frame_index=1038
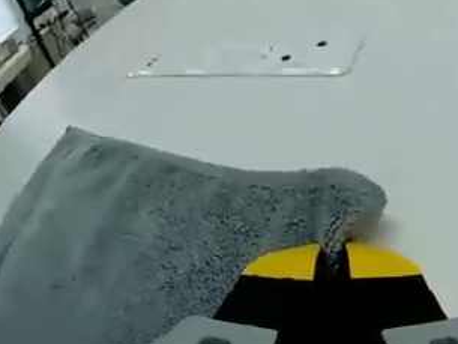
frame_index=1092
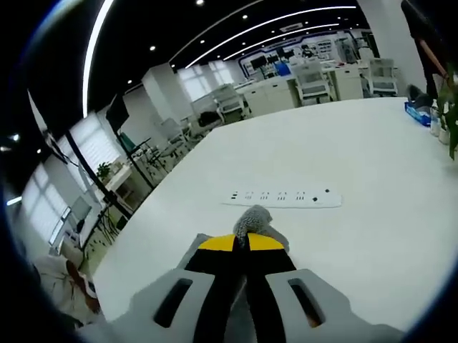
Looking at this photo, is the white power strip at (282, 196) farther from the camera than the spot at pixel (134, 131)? no
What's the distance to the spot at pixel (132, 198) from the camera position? Seen from the camera, the spot at pixel (132, 198) lies at a depth of 2702 mm.
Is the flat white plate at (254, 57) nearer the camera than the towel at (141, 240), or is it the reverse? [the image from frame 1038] Of the two, the flat white plate at (254, 57) and the towel at (141, 240), the one nearest the camera is the towel.
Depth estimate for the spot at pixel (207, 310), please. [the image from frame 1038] From where the picture was taken, the spot at pixel (207, 310) is about 132 mm away.
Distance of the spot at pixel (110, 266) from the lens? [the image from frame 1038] Judging by eye, the spot at pixel (110, 266) is 180 mm from the camera.
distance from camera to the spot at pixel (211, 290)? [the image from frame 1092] From where the picture was taken, the spot at pixel (211, 290) is about 48 mm away.
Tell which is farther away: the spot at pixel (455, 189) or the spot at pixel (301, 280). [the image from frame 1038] Of the spot at pixel (455, 189) and the spot at pixel (301, 280), the more remote from the camera is the spot at pixel (455, 189).
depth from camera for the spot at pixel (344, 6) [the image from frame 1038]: The spot at pixel (344, 6) has a depth from the camera of 283 mm.
